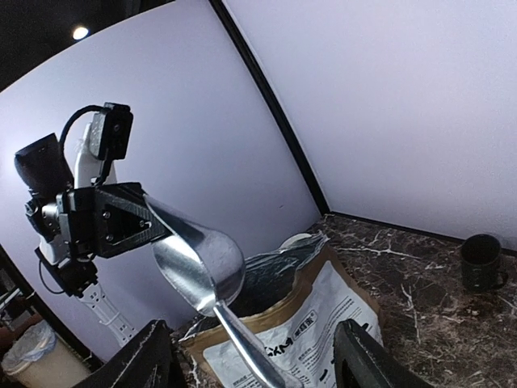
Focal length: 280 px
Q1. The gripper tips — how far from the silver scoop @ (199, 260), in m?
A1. 0.064 meters.

